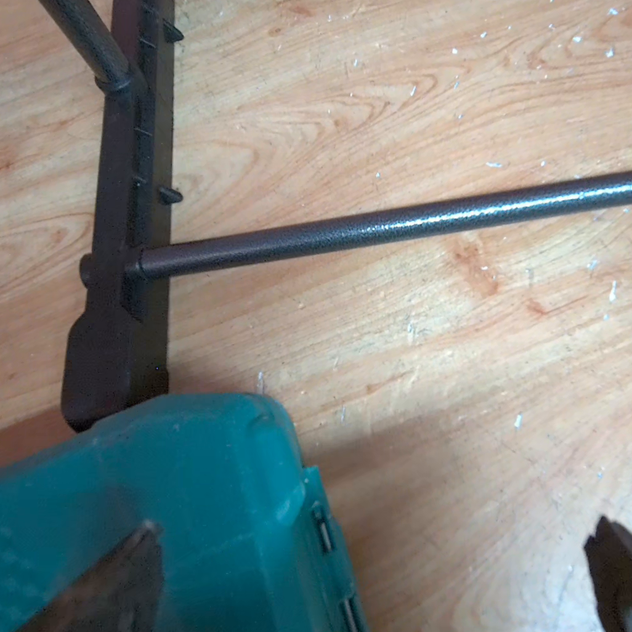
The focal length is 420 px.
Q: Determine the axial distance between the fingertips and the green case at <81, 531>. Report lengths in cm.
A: ~1.1cm
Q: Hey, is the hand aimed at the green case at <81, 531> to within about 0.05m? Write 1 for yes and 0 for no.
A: 0
